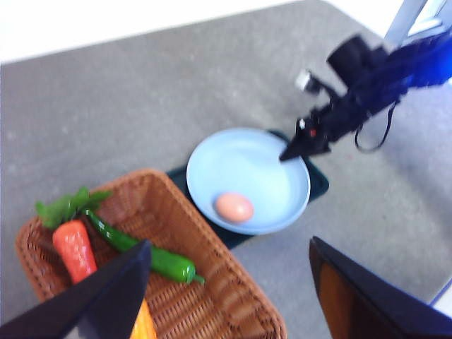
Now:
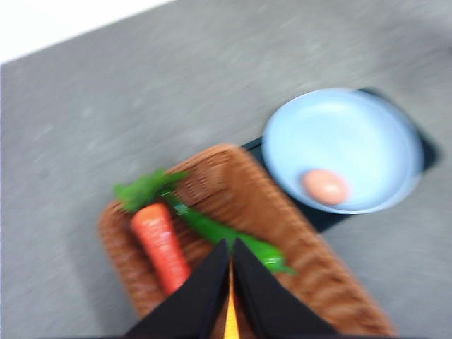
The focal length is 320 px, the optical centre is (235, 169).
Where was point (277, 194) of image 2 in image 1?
[192, 213]
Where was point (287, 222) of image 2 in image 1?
[200, 236]
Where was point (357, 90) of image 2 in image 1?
[267, 132]
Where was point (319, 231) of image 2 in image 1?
[228, 247]
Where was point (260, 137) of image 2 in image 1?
[182, 165]
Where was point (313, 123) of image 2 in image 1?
[229, 156]
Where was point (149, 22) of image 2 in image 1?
[84, 58]
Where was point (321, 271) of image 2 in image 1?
[228, 277]
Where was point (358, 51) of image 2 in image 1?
[269, 100]
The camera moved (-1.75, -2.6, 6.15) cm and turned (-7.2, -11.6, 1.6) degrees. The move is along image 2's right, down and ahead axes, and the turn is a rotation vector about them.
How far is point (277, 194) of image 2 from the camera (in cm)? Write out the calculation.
Match in image 1: (192, 213)
Lens distortion: small
Without the rotation = (192, 213) rotated by (7.2, 11.6, -1.6) degrees = (258, 172)
Shift in y = 172 − 194 = -22 px
Pixels from centre = 172 − 169 = 3 px
Depth = (focal length × move down − pixels from centre × move ahead) ÷ shift = (320 × (-2.6) − 3 × 6.15) ÷ (-22) = (-832 − 18.45) ÷ (-22) = -850.45 ÷ (-22) = 38.7 cm
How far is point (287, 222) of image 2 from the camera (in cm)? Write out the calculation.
Match in image 1: (200, 236)
Lens distortion: small
Without the rotation = (200, 236) rotated by (7.2, 11.6, -1.6) degrees = (266, 195)
Shift in y = 195 − 222 = -27 px
Pixels from centre = 195 − 169 = 26 px
Depth = (focal length × move down − pixels from centre × move ahead) ÷ shift = (320 × (-2.6) − 26 × 6.15) ÷ (-27) = (-832 − 159.9) ÷ (-27) = -991.9 ÷ (-27) = 36.7 cm
